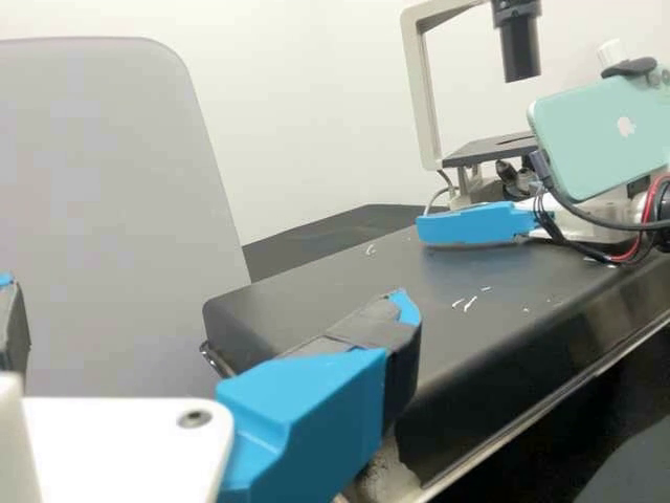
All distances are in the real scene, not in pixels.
Q: need distance the spot at (663, 458) to the spot at (512, 182)
A: approximately 41.7 cm
Q: Need depth of the black box located at (471, 325) from the camera.
A: approximately 28.1 cm
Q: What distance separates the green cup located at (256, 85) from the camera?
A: not in frame
